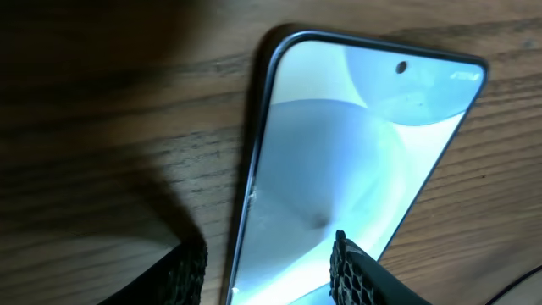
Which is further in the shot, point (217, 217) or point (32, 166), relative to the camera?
point (217, 217)

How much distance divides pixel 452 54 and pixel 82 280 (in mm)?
138

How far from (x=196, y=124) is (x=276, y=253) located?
6.1cm

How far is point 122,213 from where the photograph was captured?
7.8 centimetres

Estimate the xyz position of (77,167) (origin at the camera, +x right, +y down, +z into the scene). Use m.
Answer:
(-0.047, 0.003, 0.066)

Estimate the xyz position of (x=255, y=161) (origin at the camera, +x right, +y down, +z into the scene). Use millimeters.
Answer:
(-5, 2, 80)

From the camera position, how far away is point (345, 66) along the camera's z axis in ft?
0.237

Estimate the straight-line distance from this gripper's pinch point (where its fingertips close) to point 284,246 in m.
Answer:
0.011

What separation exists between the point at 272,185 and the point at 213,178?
0.71 inches

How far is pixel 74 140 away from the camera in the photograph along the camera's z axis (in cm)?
6.3

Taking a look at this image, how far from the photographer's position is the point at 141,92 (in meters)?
0.062

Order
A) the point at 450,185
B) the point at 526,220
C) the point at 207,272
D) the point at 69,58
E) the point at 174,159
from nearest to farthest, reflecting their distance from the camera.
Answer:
the point at 69,58 → the point at 174,159 → the point at 207,272 → the point at 450,185 → the point at 526,220

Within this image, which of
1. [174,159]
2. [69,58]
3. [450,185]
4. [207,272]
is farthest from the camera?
[450,185]

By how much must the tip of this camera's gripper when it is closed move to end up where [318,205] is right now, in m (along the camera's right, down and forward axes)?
(0.017, -0.015, 0.002)

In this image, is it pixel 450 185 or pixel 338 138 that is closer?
pixel 338 138

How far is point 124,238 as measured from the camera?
8.3cm

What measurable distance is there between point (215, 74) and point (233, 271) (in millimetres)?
74

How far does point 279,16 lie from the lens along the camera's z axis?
64 millimetres

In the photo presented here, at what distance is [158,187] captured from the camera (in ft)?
0.255

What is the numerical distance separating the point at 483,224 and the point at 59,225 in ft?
0.738

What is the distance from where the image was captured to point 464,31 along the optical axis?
8.5 cm

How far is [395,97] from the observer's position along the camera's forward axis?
0.273 feet

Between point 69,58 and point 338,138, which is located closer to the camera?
point 69,58

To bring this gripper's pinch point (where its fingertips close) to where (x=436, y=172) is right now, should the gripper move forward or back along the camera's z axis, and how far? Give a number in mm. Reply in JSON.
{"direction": "forward", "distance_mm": 28}

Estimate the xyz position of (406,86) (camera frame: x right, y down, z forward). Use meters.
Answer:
(0.041, -0.020, 0.083)

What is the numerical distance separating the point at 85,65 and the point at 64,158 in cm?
2.3

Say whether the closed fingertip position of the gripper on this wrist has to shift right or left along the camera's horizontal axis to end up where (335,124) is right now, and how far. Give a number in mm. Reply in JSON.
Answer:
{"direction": "right", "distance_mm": 20}
